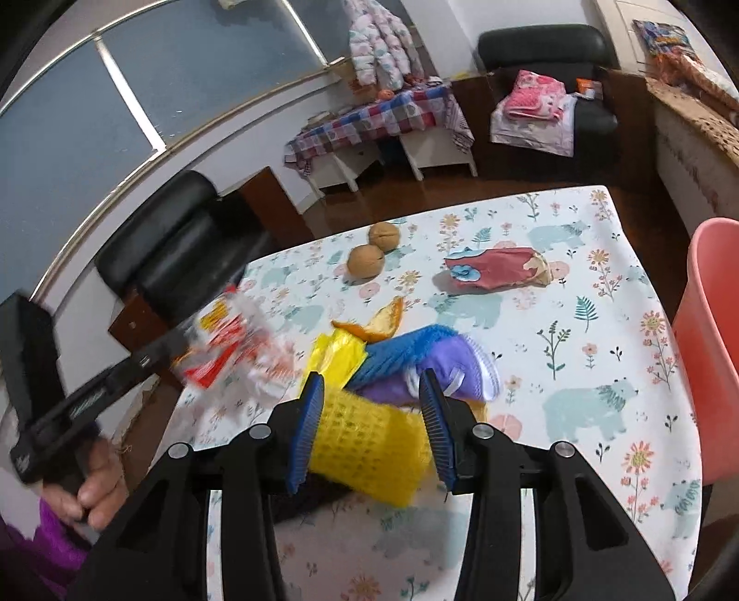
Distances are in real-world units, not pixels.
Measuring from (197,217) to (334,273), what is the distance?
1.344 m

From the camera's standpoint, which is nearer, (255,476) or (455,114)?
(255,476)

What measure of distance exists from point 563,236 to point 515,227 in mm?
52

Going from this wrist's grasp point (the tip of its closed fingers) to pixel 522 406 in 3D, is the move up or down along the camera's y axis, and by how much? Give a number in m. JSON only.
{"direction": "down", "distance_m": 0.026}

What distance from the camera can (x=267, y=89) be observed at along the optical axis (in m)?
1.554

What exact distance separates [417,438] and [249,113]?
2118 millimetres

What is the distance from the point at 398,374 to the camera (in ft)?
0.556

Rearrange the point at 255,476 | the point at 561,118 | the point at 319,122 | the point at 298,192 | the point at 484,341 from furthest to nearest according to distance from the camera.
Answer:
the point at 298,192
the point at 319,122
the point at 561,118
the point at 484,341
the point at 255,476

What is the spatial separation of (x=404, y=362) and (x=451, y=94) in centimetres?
134.7

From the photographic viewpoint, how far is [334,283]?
0.323m

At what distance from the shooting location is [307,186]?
2.063 meters

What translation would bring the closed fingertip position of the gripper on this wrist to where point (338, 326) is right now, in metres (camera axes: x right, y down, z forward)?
(-0.025, -0.021, 0.078)

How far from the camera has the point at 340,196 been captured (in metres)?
1.976

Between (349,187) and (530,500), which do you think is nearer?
(530,500)

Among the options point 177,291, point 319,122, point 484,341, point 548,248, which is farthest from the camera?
point 319,122

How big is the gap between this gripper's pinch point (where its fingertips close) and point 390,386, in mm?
47

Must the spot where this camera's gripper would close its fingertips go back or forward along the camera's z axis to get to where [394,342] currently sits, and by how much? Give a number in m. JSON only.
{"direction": "forward", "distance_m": 0.045}

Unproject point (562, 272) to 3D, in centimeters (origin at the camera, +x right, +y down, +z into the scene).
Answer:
(16.0, -2.7, 19.8)

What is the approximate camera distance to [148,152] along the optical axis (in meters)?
1.065

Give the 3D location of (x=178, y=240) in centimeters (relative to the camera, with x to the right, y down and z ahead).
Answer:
(-98.4, -33.0, 118.4)

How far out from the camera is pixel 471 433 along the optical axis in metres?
0.076

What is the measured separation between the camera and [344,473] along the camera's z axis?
0.140 m

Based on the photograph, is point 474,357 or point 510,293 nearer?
point 474,357

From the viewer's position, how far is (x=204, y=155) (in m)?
1.381

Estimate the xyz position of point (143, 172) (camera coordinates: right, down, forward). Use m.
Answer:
(-1.267, -0.738, 1.076)

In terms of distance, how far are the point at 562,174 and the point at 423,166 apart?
80.5 cm

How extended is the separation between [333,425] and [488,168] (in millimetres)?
1436
